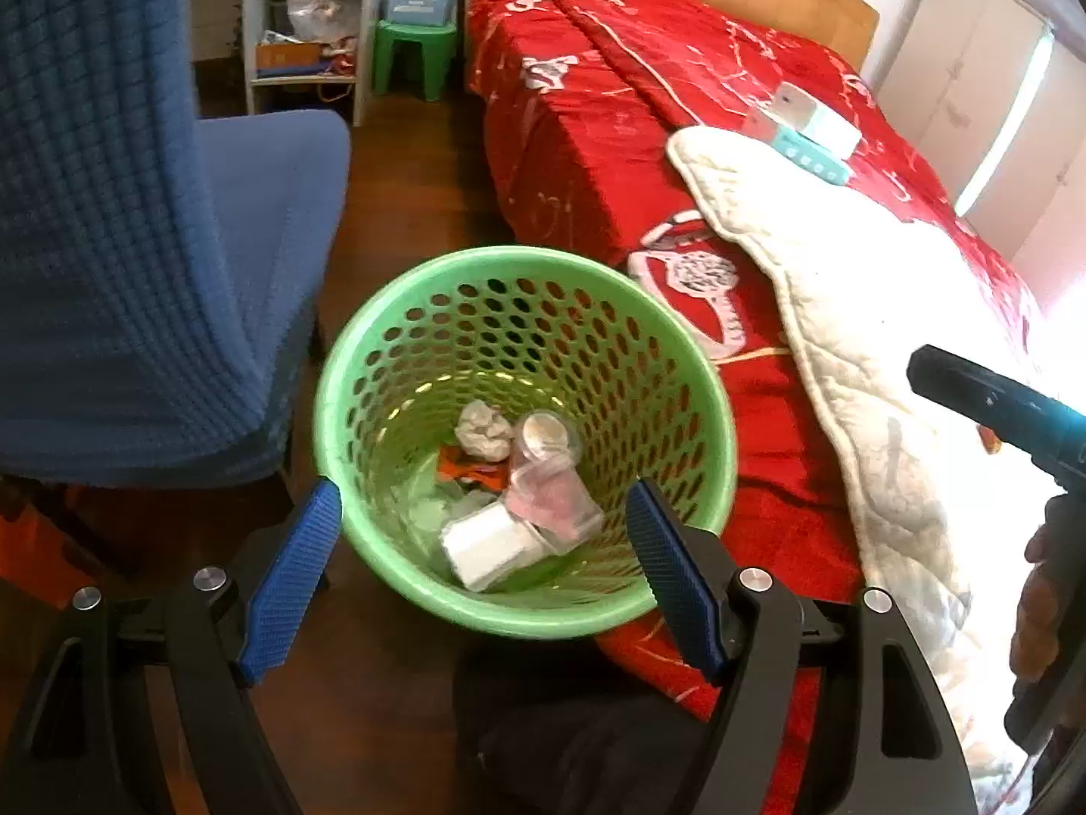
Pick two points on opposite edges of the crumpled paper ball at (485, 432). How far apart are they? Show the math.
True span ≈ 5.4 cm
Edges: (475, 458), (495, 408)
Span in the image = sqrt((495 - 475)^2 + (458 - 408)^2) = 54 px
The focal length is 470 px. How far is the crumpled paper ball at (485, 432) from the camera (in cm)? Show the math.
Depth = focal length * true span / span in the image = 470 * 5.4 / 54 = 47.0 cm
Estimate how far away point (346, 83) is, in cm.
118.5
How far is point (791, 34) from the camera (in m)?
1.181
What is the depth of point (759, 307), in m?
0.329
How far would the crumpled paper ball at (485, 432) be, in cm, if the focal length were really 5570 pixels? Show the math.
Depth = focal length * true span / span in the image = 5570 * 5.4 / 54 = 557.0 cm
